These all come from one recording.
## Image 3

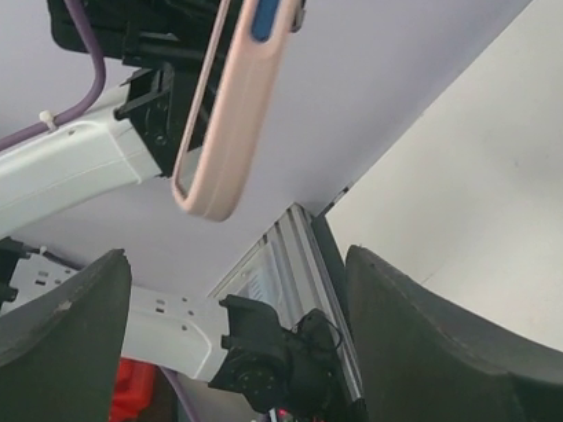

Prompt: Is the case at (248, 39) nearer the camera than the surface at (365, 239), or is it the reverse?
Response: case at (248, 39)

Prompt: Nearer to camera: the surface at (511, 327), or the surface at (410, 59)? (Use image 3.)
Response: surface at (511, 327)

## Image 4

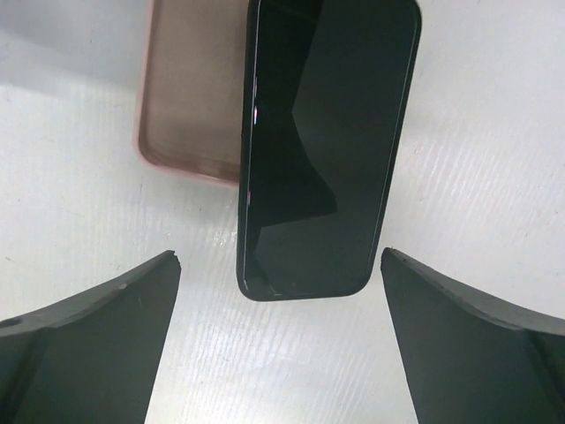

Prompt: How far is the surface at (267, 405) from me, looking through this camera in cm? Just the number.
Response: 23.7

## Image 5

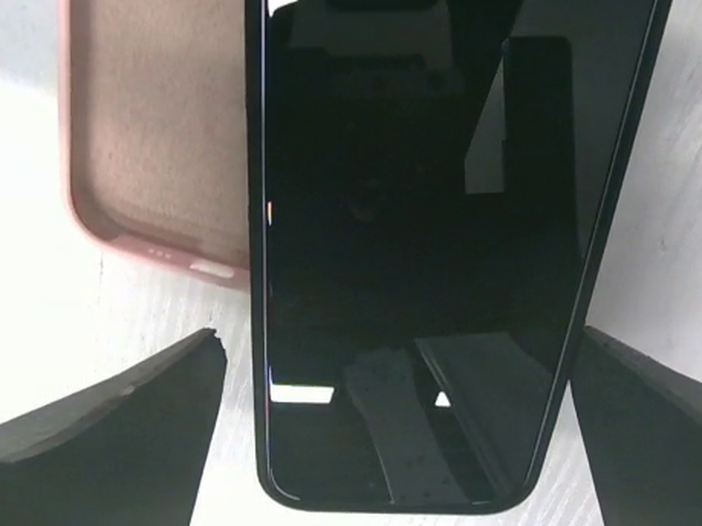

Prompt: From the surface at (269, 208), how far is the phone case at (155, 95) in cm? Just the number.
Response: 4.6

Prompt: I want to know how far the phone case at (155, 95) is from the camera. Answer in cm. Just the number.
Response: 14.6

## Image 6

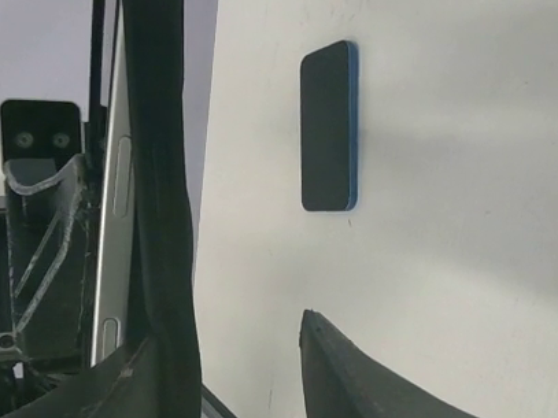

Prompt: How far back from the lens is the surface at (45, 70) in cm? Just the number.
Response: 64.9

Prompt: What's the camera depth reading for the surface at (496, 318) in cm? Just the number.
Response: 35.6

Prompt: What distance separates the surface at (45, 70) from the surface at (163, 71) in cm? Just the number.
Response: 59.6

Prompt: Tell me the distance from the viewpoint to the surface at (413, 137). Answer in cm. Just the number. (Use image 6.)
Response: 41.9

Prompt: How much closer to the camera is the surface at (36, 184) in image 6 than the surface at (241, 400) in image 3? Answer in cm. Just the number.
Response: 47.5

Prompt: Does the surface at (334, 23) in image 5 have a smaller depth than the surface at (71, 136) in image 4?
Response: Yes

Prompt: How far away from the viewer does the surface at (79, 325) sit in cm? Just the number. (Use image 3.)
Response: 10.1

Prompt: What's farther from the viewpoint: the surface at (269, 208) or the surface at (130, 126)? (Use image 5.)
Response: surface at (130, 126)

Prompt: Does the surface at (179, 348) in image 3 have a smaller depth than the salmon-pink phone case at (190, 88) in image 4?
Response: No

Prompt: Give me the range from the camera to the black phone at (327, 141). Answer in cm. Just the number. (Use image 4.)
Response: 16.0

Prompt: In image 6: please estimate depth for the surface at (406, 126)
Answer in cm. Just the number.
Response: 42.4

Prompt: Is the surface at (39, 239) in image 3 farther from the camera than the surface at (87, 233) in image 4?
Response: Yes

